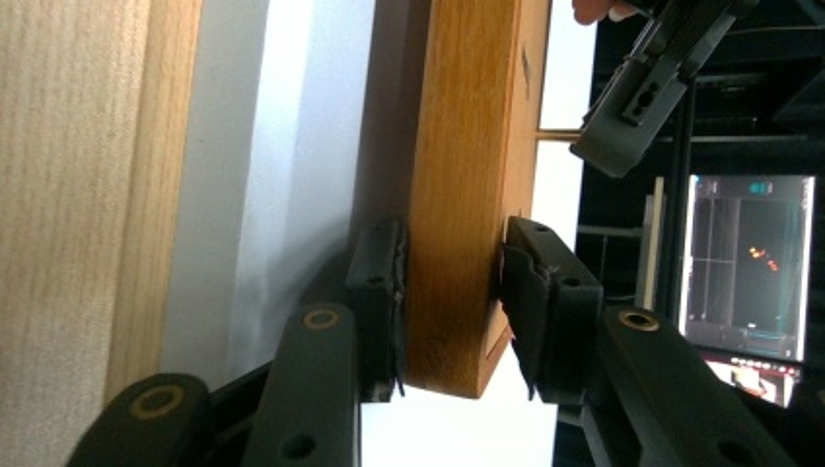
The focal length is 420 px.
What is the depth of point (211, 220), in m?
0.090
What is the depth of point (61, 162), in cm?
7.2
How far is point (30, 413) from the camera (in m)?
0.071
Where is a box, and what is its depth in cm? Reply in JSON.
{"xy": [467, 195], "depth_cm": 9.3}
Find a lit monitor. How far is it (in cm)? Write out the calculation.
Position in the image: (744, 263)
Edges: (742, 352), (752, 176)
Size in pixels = √((752 − 742)² + (352 − 176)²) = 176 px
True size ≈ 74.0 cm
Depth = focal length × true size ÷ size in pixels = 420 × 74.0 ÷ 176 = 176.6 cm
